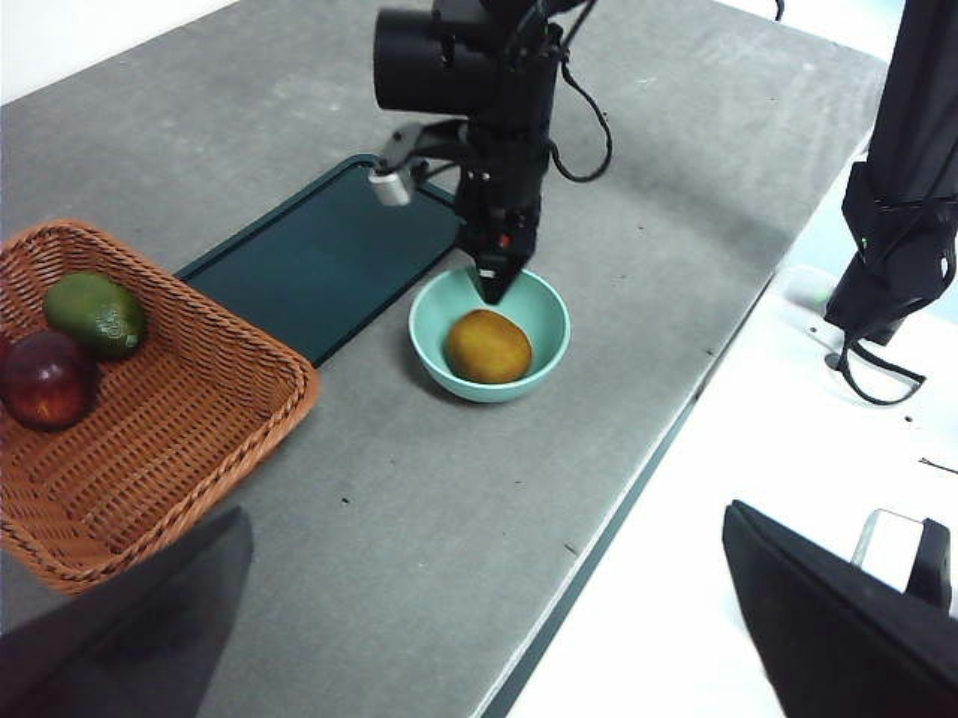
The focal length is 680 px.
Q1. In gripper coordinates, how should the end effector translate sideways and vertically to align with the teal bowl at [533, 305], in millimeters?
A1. 33 to the right; 79 down

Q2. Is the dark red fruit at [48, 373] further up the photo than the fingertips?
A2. yes

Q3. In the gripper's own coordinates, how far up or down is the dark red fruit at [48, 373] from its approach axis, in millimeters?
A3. 96 down

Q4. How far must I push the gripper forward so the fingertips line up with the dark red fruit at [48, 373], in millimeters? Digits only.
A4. 316

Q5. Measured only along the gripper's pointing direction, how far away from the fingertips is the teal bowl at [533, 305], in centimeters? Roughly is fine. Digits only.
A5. 42

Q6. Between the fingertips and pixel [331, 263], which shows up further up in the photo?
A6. pixel [331, 263]

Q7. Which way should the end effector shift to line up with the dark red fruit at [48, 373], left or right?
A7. left

